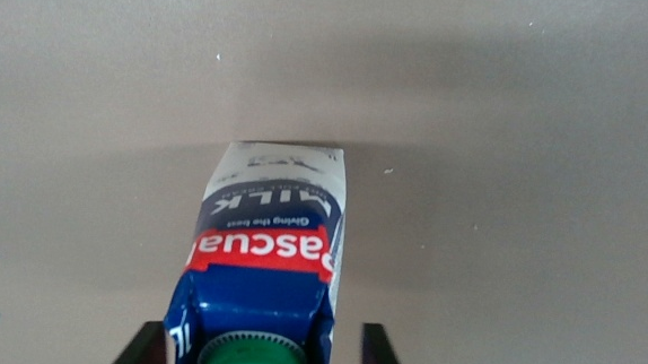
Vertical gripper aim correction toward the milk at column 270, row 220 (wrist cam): up
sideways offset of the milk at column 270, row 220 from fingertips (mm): 4 right
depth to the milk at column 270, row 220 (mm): 146
